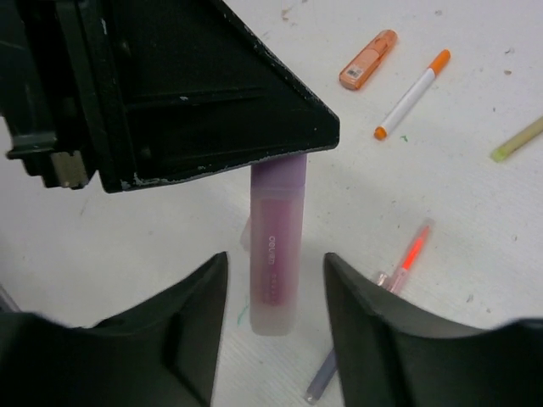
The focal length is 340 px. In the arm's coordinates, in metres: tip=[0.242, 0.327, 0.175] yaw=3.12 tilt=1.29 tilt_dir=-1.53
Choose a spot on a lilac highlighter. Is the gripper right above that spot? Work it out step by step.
Lilac highlighter: at (276, 254)
Going straight down, the gripper lands at: (275, 248)
Error right in the picture ≈ 0.000 m
Error up in the picture ≈ -0.003 m
Picture right, in the arm's axes = (cos(yaw), sin(yaw)) = (cos(3.12), sin(3.12)) = (-1.000, 0.022)
Picture up, in the arm's axes = (-sin(yaw), cos(yaw)) = (-0.022, -1.000)
Move = error right * picture right + error up * picture up = 0.000 * (-1.000, 0.022) + (-0.003) * (-0.022, -1.000) = (0.000, 0.003) m
New position = tip + move = (0.242, 0.327) + (0.000, 0.003) = (0.242, 0.330) m
Length of the move = sqrt(0.000^2 + 0.003^2) = 0.003 m
Lined up (within 0.02 m)? 0.003 < 0.02, so yes
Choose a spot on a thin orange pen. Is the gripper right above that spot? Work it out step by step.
Thin orange pen: at (409, 253)
Going straight down, the gripper lands at: (275, 248)
Error right in the picture ≈ 0.082 m
Error up in the picture ≈ 0.035 m
Picture right, in the arm's axes = (cos(yaw), sin(yaw)) = (cos(3.12), sin(3.12)) = (-1.000, 0.022)
Picture up, in the arm's axes = (-sin(yaw), cos(yaw)) = (-0.022, -1.000)
Move = error right * picture right + error up * picture up = 0.082 * (-1.000, 0.022) + 0.035 * (-0.022, -1.000) = (-0.083, -0.033) m
New position = tip + move = (0.242, 0.327) + (-0.083, -0.033) = (0.159, 0.294) m
Length of the move = sqrt((-0.083)^2 + (-0.033)^2) = 0.089 m
Lined up (within 0.02 m)? 0.089 >= 0.02, so no
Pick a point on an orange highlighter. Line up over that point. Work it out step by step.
Orange highlighter: at (368, 59)
Going straight down, the gripper lands at: (275, 248)
Error right in the picture ≈ 0.071 m
Error up in the picture ≈ 0.246 m
Picture right, in the arm's axes = (cos(yaw), sin(yaw)) = (cos(3.12), sin(3.12)) = (-1.000, 0.022)
Picture up, in the arm's axes = (-sin(yaw), cos(yaw)) = (-0.022, -1.000)
Move = error right * picture right + error up * picture up = 0.071 * (-1.000, 0.022) + 0.246 * (-0.022, -1.000) = (-0.076, -0.244) m
New position = tip + move = (0.242, 0.327) + (-0.076, -0.244) = (0.166, 0.083) m
Length of the move = sqrt((-0.076)^2 + (-0.244)^2) = 0.256 m
Lined up to begin with (within 0.02 m)? 0.256 >= 0.02, so no
